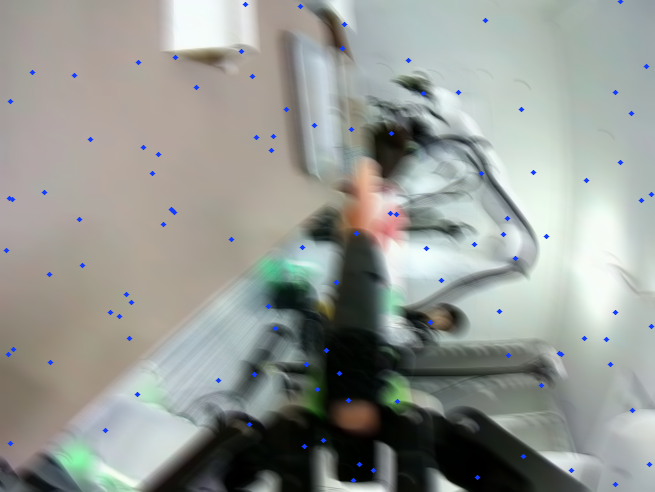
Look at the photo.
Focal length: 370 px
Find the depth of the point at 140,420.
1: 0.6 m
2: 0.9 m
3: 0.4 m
3
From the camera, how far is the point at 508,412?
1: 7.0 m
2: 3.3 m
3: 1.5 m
2
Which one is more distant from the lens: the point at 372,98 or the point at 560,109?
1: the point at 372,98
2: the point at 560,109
2
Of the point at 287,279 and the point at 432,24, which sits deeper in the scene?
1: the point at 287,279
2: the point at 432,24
2
